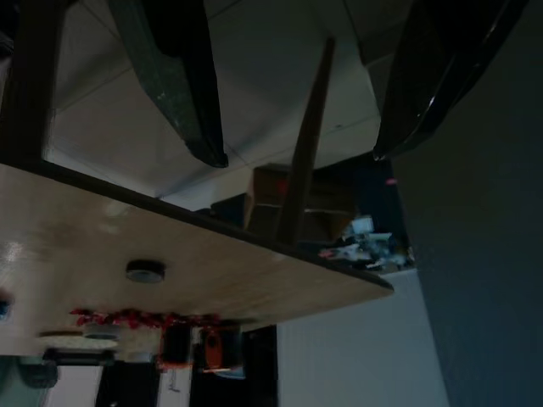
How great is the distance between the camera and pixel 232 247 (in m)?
0.392

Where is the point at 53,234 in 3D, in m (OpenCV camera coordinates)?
(-0.226, 0.029, 0.347)

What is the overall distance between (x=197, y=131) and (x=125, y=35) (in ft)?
0.085

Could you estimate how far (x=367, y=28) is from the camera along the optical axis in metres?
0.901

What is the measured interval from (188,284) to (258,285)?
4.11 inches

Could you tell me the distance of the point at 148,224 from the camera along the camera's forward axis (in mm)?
336

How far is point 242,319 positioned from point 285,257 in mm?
382

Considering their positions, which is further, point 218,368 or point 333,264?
point 218,368

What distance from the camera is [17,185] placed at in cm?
27.2

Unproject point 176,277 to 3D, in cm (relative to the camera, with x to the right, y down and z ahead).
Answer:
(-13.6, 10.1, 47.4)

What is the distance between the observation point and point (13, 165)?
0.253m

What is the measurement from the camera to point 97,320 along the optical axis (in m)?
0.678

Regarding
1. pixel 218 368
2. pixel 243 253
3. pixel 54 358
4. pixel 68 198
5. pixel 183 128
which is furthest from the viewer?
pixel 54 358

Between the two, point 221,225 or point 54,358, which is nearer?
point 221,225

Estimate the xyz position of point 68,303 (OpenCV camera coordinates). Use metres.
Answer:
(-0.358, 0.170, 0.589)

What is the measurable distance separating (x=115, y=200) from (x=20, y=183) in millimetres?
71

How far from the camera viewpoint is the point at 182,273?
0.461 m

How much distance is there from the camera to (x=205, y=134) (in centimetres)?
8.4

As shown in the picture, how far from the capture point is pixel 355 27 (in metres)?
0.897

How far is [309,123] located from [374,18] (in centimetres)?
38.4

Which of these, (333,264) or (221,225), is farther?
(333,264)

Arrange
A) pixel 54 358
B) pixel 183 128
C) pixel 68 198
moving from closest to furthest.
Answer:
pixel 183 128, pixel 68 198, pixel 54 358

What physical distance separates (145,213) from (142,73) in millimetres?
267
